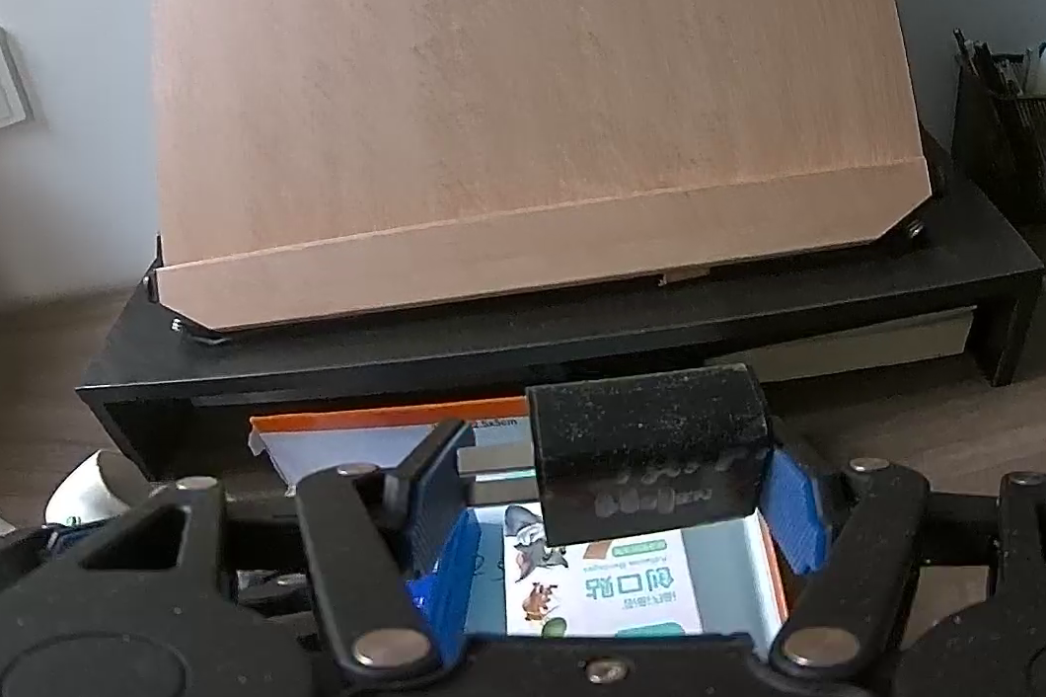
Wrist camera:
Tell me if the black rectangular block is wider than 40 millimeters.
no
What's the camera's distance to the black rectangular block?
About 114 millimeters from the camera.
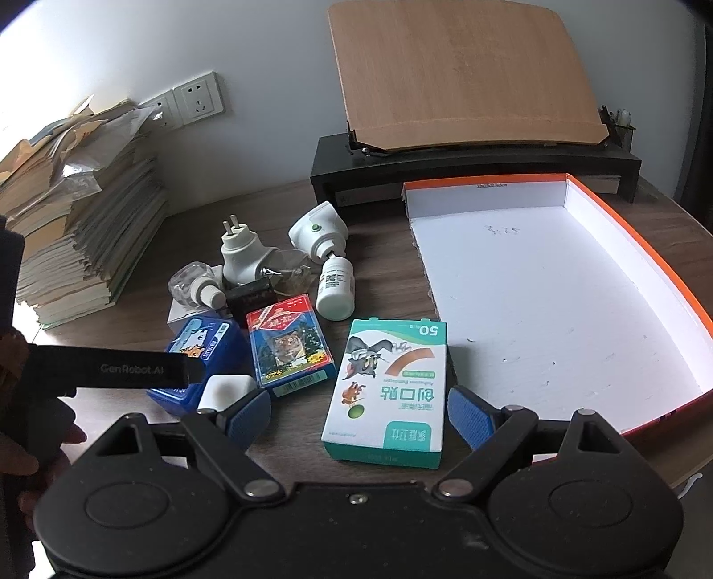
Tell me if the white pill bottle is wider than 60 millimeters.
no
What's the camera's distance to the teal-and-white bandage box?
About 200 millimeters from the camera.
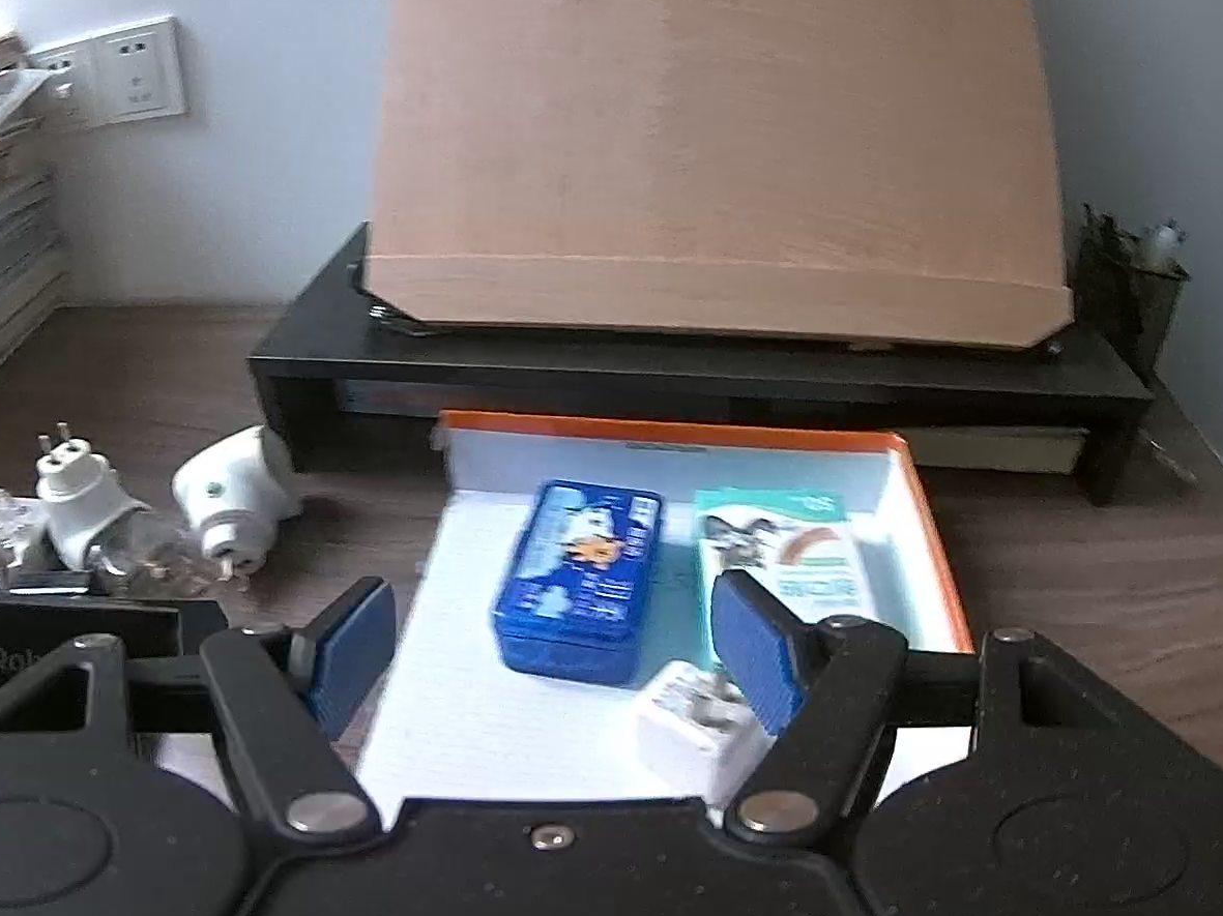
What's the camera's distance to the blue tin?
About 299 millimeters from the camera.
